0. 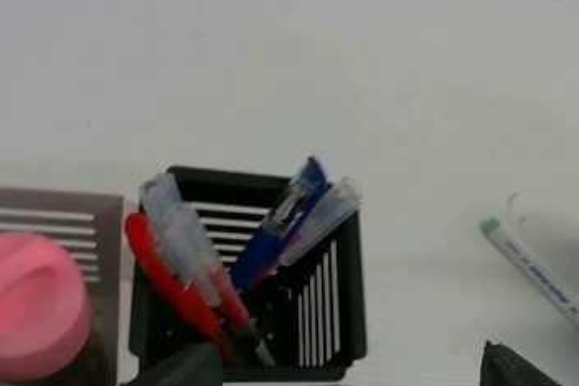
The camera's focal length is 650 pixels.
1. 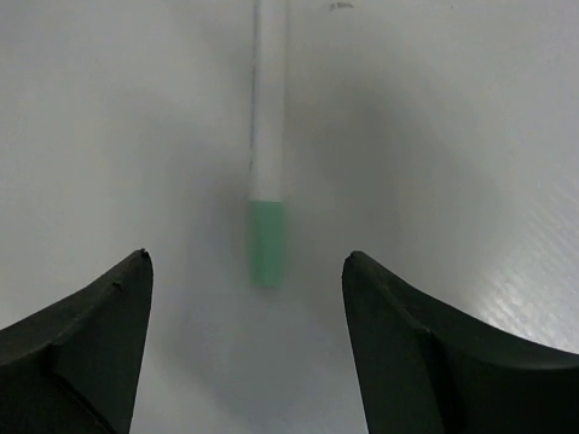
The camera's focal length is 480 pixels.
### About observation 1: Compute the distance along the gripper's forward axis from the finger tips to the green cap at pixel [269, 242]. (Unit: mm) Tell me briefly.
22 millimeters more.

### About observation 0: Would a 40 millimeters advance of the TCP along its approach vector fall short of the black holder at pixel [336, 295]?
Yes.

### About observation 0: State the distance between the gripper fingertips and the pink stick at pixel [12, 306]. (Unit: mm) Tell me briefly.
Roughly 108 millimeters.

